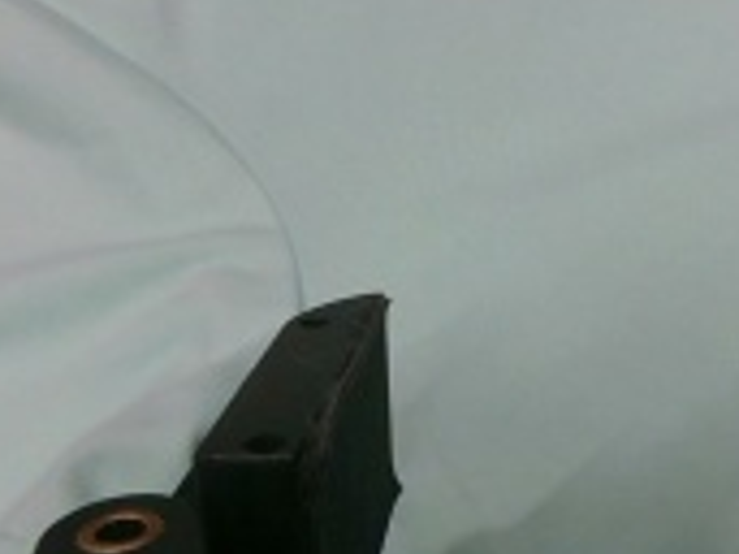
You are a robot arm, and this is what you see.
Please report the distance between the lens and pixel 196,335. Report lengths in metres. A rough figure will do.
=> about 0.15m
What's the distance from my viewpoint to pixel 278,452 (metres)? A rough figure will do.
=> about 0.08m
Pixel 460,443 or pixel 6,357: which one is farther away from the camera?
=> pixel 6,357
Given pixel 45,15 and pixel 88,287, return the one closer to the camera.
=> pixel 88,287
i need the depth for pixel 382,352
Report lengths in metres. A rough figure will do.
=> about 0.11m
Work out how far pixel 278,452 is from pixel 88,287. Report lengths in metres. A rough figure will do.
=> about 0.09m
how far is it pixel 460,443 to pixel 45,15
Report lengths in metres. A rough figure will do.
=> about 0.13m
